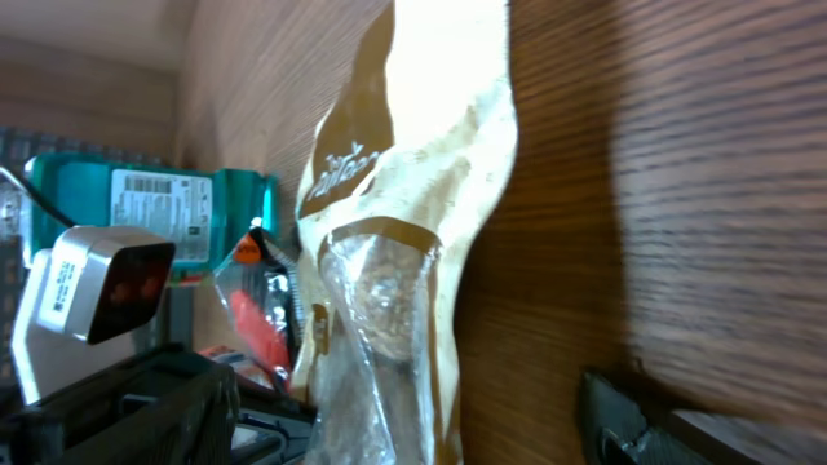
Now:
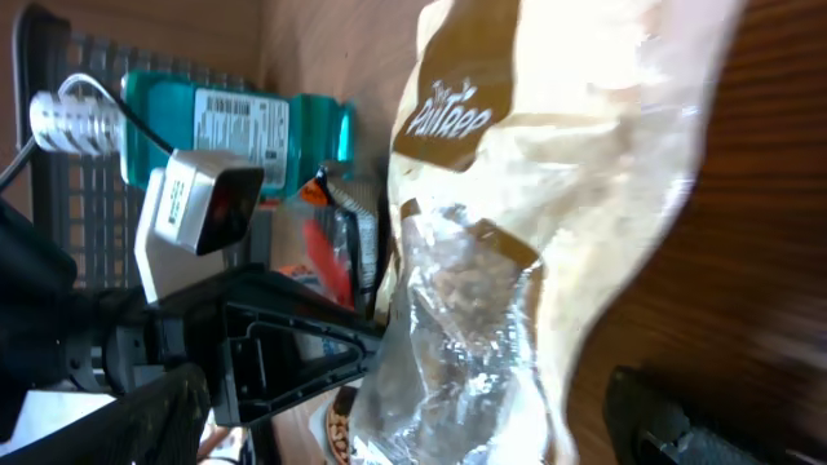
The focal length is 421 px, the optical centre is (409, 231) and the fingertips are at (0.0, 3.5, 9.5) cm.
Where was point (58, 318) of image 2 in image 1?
out of view
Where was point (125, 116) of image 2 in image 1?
[31, 200]
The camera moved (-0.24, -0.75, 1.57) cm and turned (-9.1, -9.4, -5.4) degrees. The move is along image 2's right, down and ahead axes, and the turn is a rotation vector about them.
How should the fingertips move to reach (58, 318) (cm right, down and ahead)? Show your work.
In image 1: out of view, so can't triangulate
Estimated depth ≈ 20.5 cm
Right of the camera ≈ -17.3 cm
Down from the camera ≈ 4.3 cm
From the fingertips = (right, down, depth) - fingertips = (-17.3, 4.3, 20.5) - (0.0, 3.5, 9.5) = (-17.3, 0.8, 11.0) cm
Would the fingertips close on that exact spot? no
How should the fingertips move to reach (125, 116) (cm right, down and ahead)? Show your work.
In image 1: (31, 200)
Lens distortion: small, but there's too little parallax to triangulate reliably
Estimated depth ≈ 23.6 cm
Right of the camera ≈ -16.1 cm
Down from the camera ≈ -6.5 cm
From the fingertips = (right, down, depth) - fingertips = (-16.1, -6.5, 23.6) - (0.0, 3.5, 9.5) = (-16.1, -10.0, 14.1) cm
Would the fingertips close on that exact spot? no
